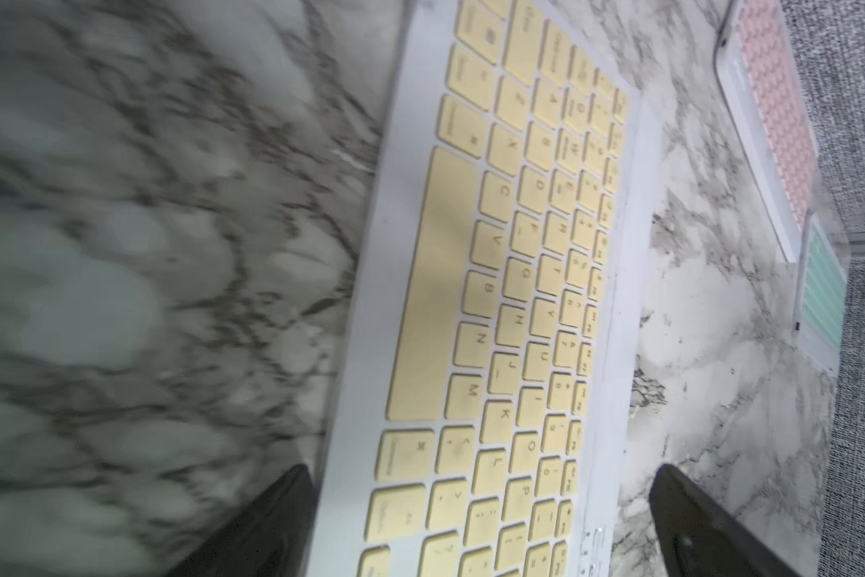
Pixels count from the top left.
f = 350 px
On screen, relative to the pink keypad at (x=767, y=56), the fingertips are lower.
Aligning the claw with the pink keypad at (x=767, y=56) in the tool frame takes 20 cm right and 11 cm up.
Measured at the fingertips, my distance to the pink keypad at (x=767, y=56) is 32 cm.
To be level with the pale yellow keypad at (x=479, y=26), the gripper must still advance 7 cm.
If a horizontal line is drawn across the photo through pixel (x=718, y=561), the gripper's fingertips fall above it.
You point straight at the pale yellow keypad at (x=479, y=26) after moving 0 cm right and 11 cm up.
